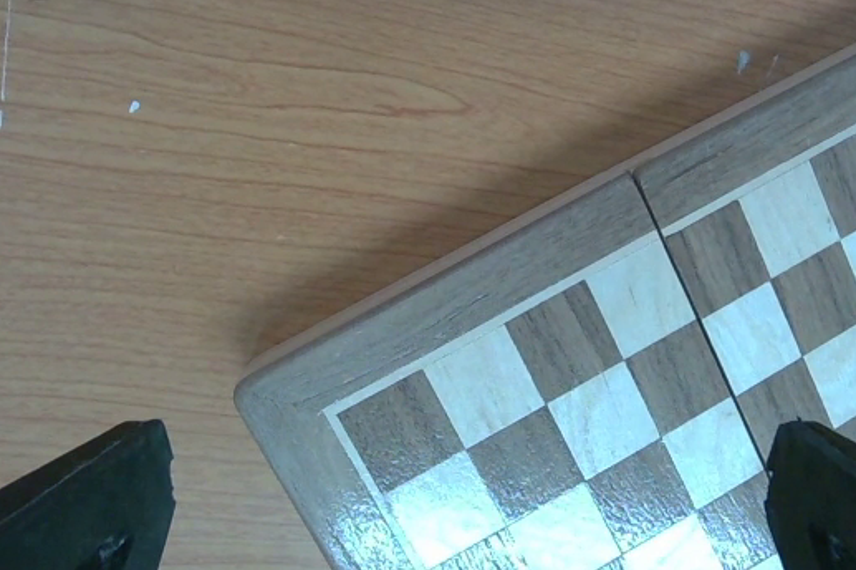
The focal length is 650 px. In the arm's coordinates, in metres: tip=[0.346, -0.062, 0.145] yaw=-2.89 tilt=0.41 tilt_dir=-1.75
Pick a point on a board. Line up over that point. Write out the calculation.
Board: pixel (528, 436)
Where the gripper would land: (409, 319)
Gap right in the image: about 0.038 m
Gap up in the image: about -0.040 m
Image right, in the arm's axes = (cos(yaw), sin(yaw)) = (cos(-2.89), sin(-2.89)) = (-0.969, -0.249)
Image up, in the arm's axes = (-sin(yaw), cos(yaw)) = (0.249, -0.969)
Move = gap right * image right + gap up * image up = 0.038 * (-0.969, -0.249) + (-0.040) * (0.249, -0.969) = (-0.047, 0.029) m
Goal = tip + move = (0.346, -0.062) + (-0.047, 0.029) = (0.299, -0.033) m
Distance to move = sqrt((-0.047)^2 + 0.029^2) = 0.055 m
Already lined up (within 0.02 m)? 0.055 >= 0.02, so no
